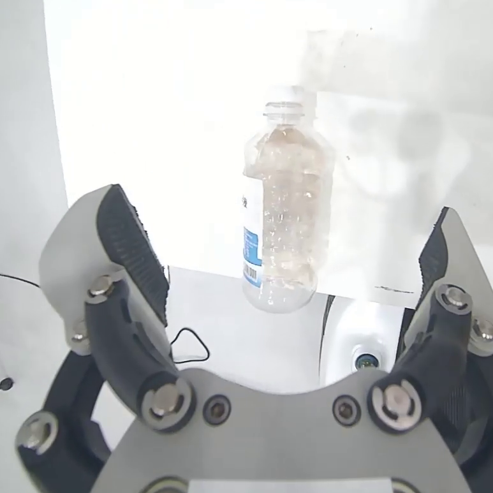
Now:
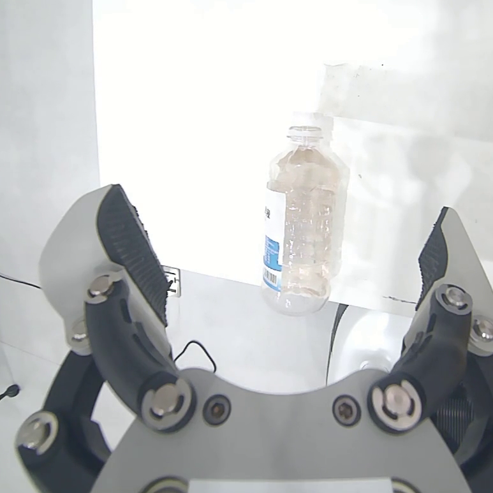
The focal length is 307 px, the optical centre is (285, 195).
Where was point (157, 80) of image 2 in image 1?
[117, 54]
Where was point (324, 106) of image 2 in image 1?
[305, 80]
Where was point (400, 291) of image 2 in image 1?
[390, 279]
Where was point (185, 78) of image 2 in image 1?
[148, 51]
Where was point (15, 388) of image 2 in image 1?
[8, 381]
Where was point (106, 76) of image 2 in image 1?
[61, 52]
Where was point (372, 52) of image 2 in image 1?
[359, 15]
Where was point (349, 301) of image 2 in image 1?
[337, 292]
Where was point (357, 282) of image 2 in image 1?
[345, 271]
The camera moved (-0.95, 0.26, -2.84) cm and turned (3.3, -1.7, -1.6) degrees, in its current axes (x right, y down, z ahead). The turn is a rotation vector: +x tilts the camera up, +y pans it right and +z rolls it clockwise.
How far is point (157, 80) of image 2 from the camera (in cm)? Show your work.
In image 1: (117, 54)
Lens distortion: too large to triangulate
Depth ≈ 31.4 cm
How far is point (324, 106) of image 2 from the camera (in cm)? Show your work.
In image 1: (305, 80)
Lens distortion: small
With the camera's turn undone = (305, 80) rotated by (-3.3, 1.7, 1.6) degrees = (317, 100)
Disparity in x = 317 - 324 = -7 px, too small to triangulate
Depth ≈ 28.4 cm
